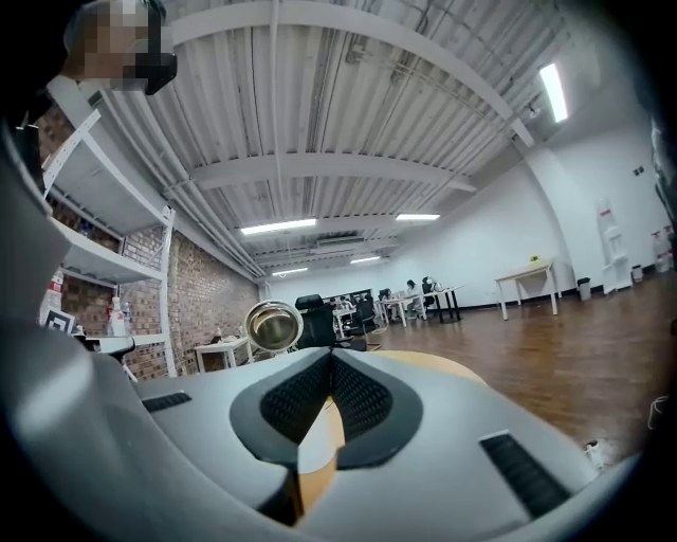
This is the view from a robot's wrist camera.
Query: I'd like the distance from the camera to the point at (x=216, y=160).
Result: 141.5 cm.
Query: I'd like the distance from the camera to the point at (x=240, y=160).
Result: 150.5 cm.
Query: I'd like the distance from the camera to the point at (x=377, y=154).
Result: 193.0 cm.
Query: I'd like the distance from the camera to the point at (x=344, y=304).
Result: 476.8 cm.
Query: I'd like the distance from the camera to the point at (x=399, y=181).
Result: 258.7 cm.
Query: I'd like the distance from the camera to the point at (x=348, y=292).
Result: 477.2 cm.
